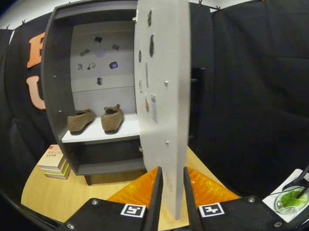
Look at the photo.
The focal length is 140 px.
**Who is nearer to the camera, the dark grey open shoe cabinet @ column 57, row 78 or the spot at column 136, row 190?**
The spot at column 136, row 190

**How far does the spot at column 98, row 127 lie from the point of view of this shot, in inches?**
22.7 in

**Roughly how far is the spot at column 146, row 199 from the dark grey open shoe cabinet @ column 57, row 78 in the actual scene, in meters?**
0.611 m

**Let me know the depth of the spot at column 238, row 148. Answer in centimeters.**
96.0 cm

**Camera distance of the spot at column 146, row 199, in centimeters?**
8.6 cm

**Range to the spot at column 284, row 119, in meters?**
0.591 m

